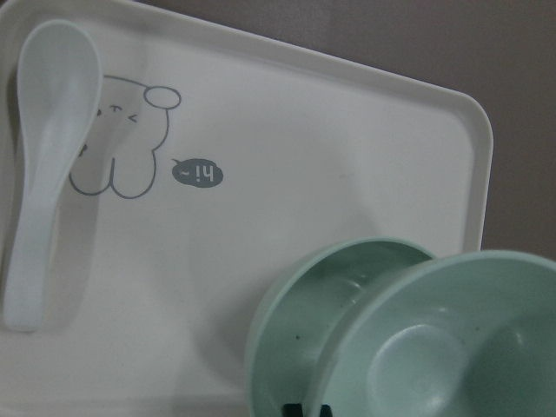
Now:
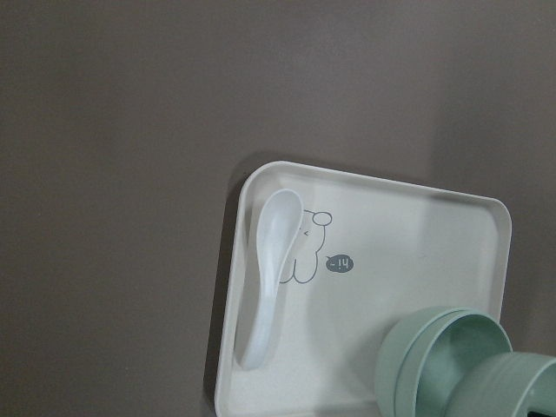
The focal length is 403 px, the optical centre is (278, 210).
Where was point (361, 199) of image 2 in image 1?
[235, 74]
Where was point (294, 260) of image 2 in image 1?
[112, 159]
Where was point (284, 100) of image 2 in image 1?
out of view
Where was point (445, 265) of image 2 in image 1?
[385, 190]
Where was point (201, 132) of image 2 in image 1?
out of view
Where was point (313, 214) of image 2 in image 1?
[145, 88]
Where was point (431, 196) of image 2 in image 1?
[358, 82]
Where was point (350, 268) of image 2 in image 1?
[217, 181]
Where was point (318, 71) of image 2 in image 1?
out of view
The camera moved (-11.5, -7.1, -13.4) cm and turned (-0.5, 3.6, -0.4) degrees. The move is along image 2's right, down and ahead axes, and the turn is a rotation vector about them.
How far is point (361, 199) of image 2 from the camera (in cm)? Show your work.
Same point in image 1: (235, 74)
Lens distortion: small
With the camera's turn undone = (235, 74) rotated by (0.5, -3.6, 0.4) degrees = (210, 68)
Shift in x = 210 - 361 = -151 px
Pixels from centre = 210 - 278 = -68 px
Depth = (focal length · move right - pixels from centre · move ahead) / shift = (403 · (-11.5) - (-68) · (-13.4)) / (-151) = (-4634.5 - 911.2) / (-151) = -5545.7 / (-151) = 36.7 cm
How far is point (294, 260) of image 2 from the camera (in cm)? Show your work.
Same point in image 1: (112, 159)
Lens distortion: small
With the camera's turn undone = (112, 159) rotated by (0.5, -3.6, 0.4) degrees = (82, 153)
Shift in x = 82 - 294 = -212 px
Pixels from centre = 82 - 278 = -196 px
Depth = (focal length · move right - pixels from centre · move ahead) / shift = (403 · (-11.5) - (-196) · (-13.4)) / (-212) = (-4634.5 - 2626.4) / (-212) = -7260.9 / (-212) = 34.2 cm
